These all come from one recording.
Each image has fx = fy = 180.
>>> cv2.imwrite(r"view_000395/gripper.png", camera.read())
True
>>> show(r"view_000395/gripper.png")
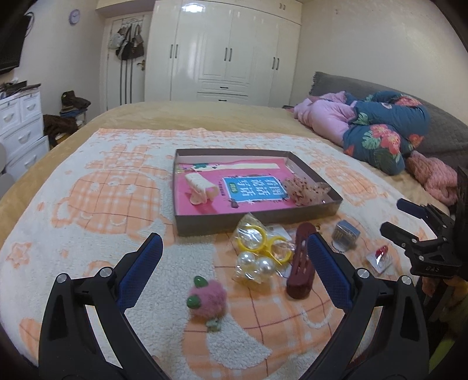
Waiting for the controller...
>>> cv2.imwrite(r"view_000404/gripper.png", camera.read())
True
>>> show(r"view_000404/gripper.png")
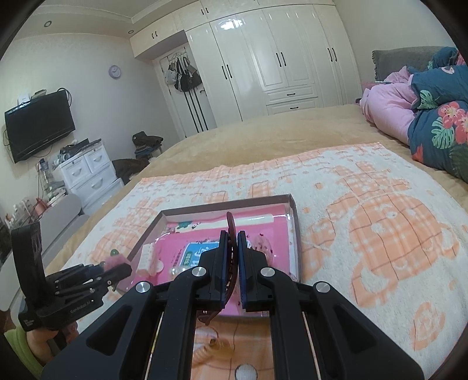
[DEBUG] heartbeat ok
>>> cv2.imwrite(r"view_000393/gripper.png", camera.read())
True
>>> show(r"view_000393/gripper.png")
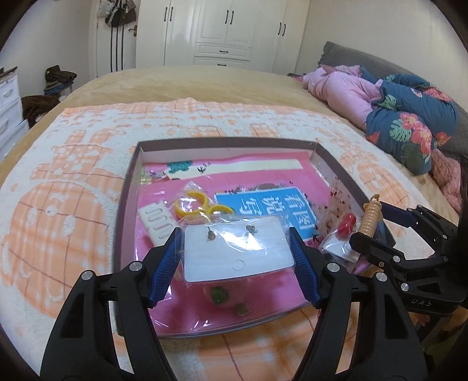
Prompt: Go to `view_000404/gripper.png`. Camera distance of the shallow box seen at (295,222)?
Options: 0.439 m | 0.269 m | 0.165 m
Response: 0.269 m

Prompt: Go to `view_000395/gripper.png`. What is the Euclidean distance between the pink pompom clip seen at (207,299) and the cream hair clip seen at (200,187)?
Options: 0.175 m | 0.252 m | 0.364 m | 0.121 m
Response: 0.175 m

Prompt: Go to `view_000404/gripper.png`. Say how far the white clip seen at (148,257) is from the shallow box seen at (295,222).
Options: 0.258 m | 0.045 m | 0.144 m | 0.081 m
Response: 0.258 m

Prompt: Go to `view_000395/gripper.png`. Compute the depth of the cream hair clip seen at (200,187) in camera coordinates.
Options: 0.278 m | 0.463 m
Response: 0.278 m

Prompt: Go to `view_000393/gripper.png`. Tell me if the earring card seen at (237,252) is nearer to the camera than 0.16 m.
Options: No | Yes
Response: Yes

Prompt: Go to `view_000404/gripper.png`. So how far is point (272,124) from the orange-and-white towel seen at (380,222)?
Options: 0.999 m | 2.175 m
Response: 0.999 m

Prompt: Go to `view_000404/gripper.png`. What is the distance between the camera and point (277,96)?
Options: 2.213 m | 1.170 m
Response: 2.213 m

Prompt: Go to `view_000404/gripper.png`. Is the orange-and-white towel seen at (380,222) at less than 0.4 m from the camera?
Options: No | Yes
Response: Yes

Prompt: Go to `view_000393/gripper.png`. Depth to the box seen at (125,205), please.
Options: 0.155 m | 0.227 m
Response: 0.155 m

